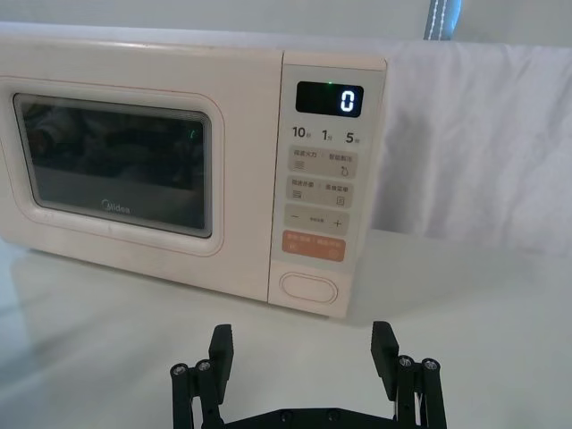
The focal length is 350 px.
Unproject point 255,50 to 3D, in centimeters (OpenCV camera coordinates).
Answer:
(-2.4, -13.5, 28.5)

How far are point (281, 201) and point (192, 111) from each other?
0.113 meters

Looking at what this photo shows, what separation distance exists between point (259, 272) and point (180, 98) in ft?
0.589

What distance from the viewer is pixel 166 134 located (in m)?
0.332

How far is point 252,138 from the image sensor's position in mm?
308

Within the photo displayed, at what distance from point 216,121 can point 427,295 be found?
317 millimetres

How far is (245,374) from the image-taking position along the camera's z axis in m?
0.296

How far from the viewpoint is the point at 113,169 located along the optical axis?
1.188ft

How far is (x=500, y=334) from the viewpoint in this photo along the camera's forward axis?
0.370m

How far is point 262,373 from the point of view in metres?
0.299

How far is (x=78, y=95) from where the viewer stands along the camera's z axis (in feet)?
1.094

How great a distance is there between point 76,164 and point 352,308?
33.6 cm

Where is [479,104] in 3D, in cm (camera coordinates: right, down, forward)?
(32.4, -18.8, 58.2)

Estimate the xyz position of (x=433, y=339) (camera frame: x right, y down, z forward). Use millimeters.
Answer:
(150, 125, 355)

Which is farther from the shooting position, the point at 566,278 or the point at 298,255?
the point at 566,278

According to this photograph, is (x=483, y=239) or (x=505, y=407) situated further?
(x=483, y=239)

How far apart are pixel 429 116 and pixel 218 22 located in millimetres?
481

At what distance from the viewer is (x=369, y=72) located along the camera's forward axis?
265 millimetres

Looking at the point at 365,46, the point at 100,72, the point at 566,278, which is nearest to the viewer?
the point at 100,72

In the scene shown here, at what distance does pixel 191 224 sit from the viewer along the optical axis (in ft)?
1.192

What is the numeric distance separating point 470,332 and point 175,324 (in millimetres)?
305

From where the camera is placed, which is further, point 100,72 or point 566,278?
point 566,278

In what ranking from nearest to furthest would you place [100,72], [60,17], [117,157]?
1. [100,72]
2. [117,157]
3. [60,17]
